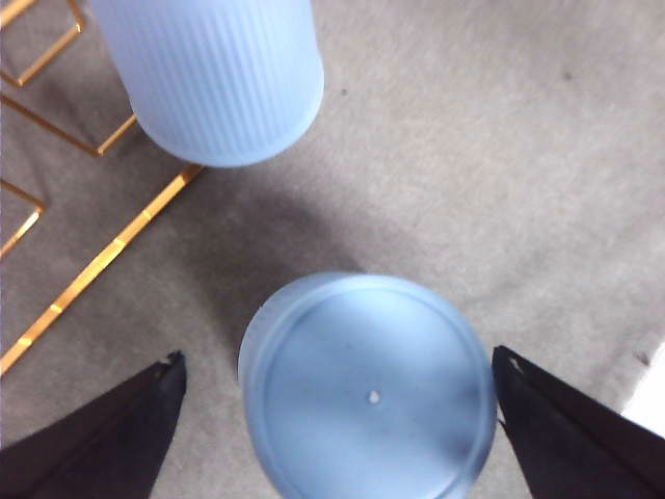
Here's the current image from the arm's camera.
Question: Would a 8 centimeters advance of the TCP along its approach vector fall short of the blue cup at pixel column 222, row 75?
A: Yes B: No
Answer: B

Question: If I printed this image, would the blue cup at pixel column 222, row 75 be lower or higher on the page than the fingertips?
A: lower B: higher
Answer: B

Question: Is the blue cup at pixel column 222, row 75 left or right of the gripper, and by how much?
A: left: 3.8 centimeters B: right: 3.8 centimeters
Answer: A

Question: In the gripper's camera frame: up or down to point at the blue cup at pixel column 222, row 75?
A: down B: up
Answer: B

